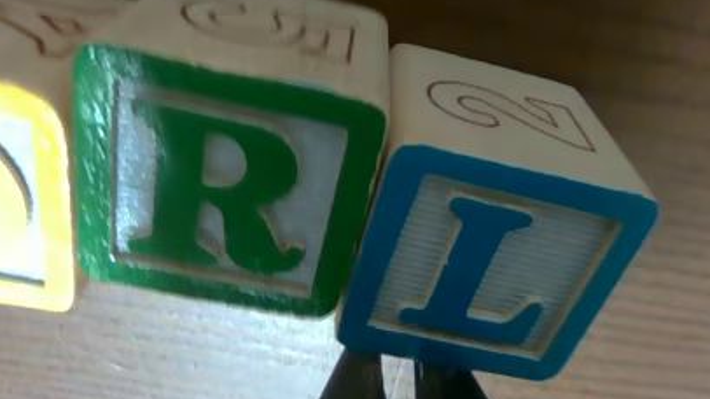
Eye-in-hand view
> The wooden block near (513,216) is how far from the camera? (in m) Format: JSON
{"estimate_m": 0.061}
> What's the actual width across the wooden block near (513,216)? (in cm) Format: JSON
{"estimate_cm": 3.0}
